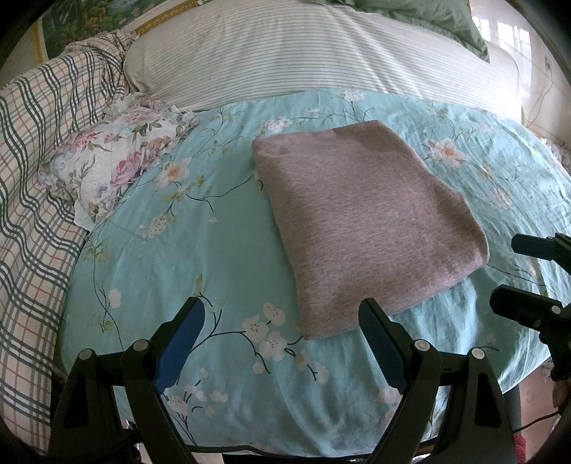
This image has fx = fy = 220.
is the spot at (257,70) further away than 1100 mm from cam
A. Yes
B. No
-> B.
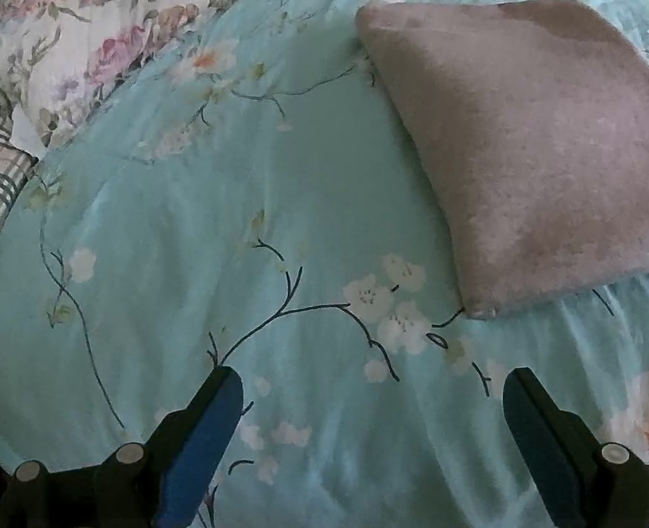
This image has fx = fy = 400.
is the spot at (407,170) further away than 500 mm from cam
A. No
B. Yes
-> A.
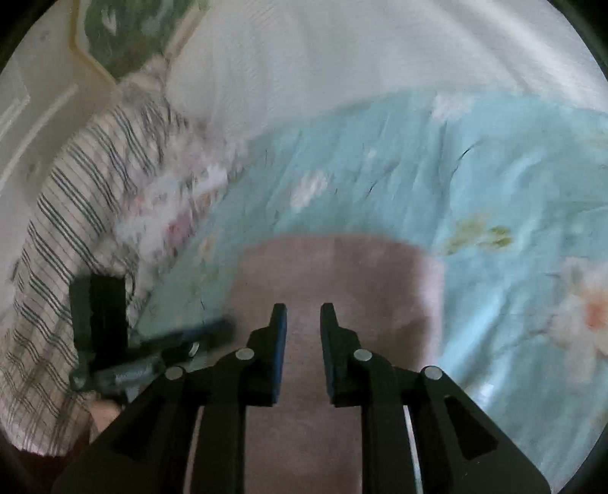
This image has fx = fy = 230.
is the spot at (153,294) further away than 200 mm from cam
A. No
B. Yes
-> B.
